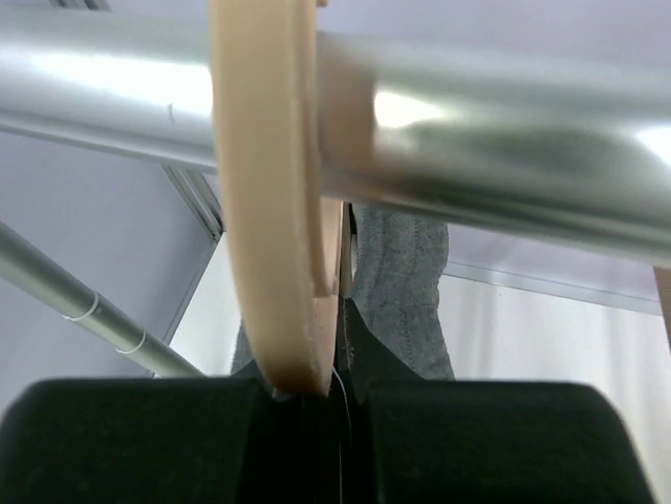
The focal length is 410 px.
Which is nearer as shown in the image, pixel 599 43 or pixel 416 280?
pixel 416 280

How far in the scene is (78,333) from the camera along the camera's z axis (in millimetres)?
448

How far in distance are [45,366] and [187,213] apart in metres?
0.268

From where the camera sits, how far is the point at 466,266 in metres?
0.573

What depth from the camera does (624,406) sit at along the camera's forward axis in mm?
463

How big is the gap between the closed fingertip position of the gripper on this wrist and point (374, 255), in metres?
0.050

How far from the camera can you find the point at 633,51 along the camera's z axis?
28.1cm

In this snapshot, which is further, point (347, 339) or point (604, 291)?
point (604, 291)

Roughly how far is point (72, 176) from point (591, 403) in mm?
475

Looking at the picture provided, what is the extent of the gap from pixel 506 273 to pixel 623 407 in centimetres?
20.2

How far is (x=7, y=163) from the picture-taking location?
1.120 ft

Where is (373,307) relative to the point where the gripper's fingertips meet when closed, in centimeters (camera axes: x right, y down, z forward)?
(1.9, 0.4, 3.9)

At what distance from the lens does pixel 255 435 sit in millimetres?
35

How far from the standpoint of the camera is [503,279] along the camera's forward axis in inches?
21.99

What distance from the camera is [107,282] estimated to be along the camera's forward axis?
476mm

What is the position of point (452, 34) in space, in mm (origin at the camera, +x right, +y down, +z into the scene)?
(87, -167, 305)

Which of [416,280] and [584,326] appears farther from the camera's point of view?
[584,326]

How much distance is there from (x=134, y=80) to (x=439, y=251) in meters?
0.155

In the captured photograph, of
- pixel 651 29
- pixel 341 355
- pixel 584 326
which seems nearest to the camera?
pixel 341 355

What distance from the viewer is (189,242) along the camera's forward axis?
0.620 meters

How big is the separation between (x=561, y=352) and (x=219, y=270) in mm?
478

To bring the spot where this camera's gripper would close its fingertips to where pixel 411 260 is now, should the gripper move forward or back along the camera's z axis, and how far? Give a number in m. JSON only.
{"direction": "forward", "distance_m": 0.045}

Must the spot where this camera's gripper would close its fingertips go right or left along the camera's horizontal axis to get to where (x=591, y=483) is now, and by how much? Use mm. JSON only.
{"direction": "right", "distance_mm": 20}

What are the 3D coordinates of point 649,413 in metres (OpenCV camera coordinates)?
(0.353, 0.178, 0.457)

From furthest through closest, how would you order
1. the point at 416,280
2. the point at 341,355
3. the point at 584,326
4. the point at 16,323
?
the point at 584,326, the point at 16,323, the point at 416,280, the point at 341,355

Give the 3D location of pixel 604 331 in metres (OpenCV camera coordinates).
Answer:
(0.337, 0.095, 0.509)

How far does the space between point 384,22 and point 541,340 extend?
1.355 feet
